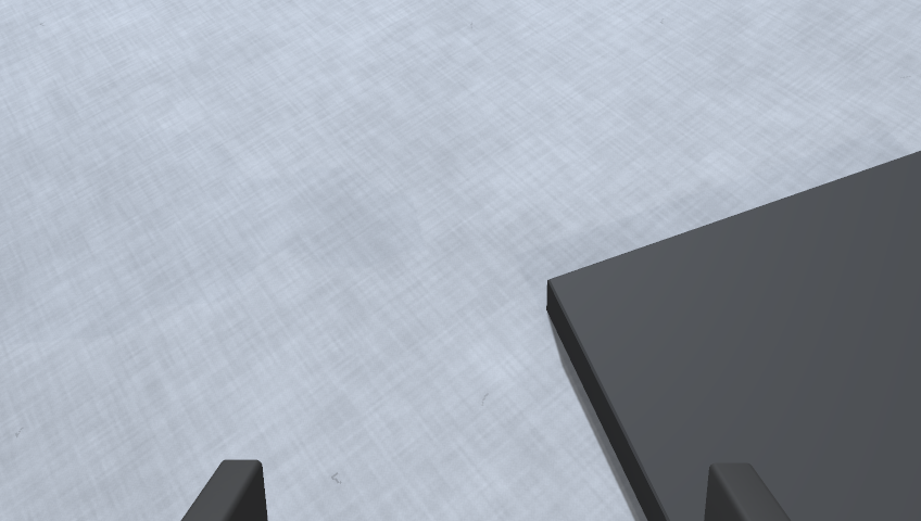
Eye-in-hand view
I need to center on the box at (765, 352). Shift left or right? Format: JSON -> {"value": "right"}
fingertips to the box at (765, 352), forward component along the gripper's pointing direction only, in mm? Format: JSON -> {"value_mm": 125}
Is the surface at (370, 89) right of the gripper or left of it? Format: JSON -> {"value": "left"}
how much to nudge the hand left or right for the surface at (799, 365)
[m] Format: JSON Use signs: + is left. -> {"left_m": -0.110}
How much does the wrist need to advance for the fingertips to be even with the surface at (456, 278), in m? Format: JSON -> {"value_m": 0.185}
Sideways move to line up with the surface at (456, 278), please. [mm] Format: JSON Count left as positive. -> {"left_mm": 11}
